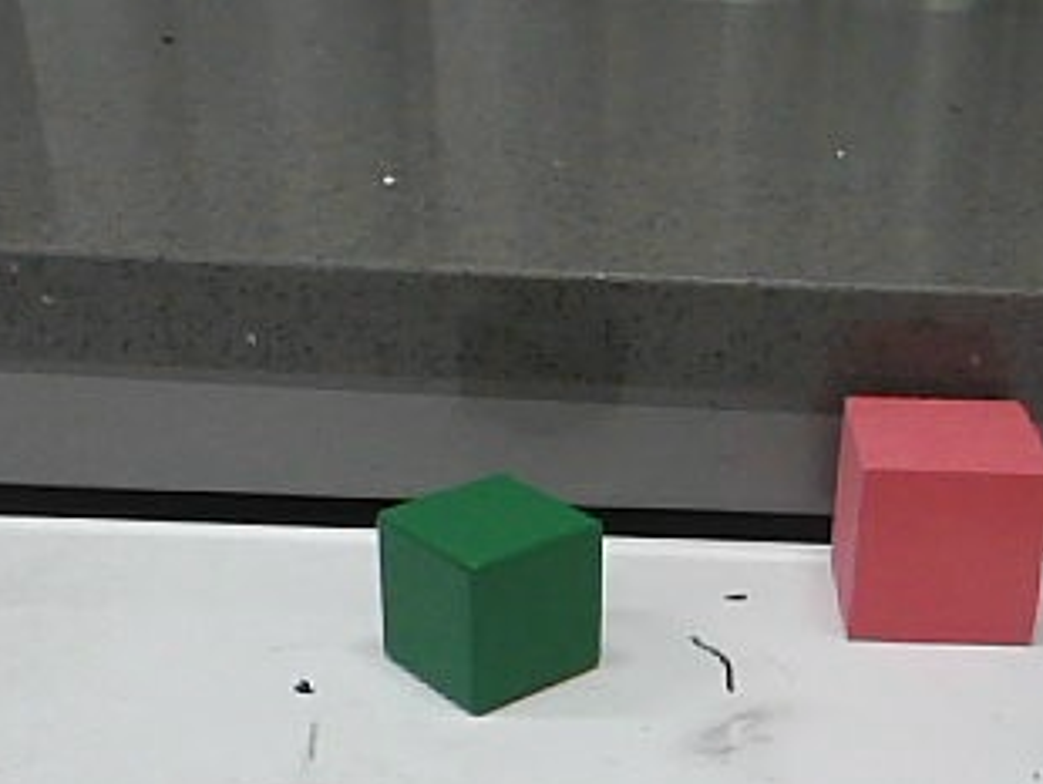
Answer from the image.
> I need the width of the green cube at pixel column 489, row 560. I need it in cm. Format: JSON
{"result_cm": 6.6}
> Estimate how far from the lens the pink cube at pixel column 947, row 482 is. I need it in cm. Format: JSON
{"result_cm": 50.6}
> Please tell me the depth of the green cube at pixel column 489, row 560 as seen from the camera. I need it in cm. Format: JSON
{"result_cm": 46.6}
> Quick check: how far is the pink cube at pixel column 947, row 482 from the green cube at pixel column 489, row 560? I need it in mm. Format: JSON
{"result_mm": 144}
